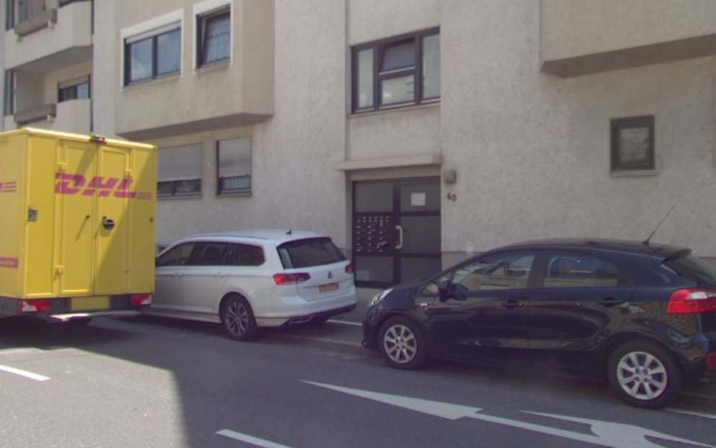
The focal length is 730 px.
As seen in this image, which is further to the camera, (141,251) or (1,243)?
(141,251)

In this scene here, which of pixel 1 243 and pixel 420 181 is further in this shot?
pixel 420 181

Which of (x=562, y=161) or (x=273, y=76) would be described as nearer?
(x=562, y=161)

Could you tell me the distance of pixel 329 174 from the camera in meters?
14.3

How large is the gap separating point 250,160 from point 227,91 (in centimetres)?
155

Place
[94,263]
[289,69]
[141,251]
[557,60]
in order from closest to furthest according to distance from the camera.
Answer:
[94,263] → [141,251] → [557,60] → [289,69]

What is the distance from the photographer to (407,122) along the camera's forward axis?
522 inches

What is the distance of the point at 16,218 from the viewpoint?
8.67 metres

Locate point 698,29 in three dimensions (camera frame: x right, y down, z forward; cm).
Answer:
(429, -239, 960)

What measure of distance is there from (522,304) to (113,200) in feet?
18.1

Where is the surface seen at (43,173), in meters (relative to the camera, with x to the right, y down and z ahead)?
(-3.96, -0.61, 8.80)

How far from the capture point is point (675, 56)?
33.4ft

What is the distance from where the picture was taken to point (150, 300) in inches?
402

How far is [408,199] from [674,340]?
23.4 ft

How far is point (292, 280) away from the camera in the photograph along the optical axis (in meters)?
9.78

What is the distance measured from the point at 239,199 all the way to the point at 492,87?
6435 millimetres

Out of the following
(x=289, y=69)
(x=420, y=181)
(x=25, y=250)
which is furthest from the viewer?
(x=289, y=69)

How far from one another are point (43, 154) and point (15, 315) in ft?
6.45

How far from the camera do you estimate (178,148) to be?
57.1 feet

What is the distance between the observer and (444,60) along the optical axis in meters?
12.6

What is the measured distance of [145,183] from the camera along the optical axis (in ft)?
33.0

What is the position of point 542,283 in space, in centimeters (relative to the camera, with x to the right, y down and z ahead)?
(181, 56, 743)

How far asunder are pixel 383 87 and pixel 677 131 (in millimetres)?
5358
